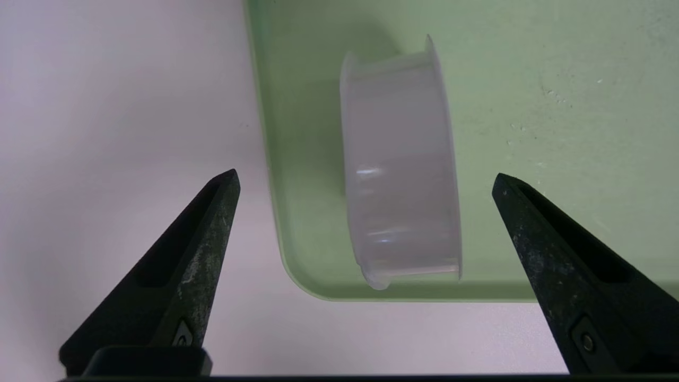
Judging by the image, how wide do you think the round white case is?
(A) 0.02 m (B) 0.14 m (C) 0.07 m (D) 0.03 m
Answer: D
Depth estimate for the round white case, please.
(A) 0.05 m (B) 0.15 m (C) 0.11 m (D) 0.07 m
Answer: C
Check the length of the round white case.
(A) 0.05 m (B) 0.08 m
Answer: B
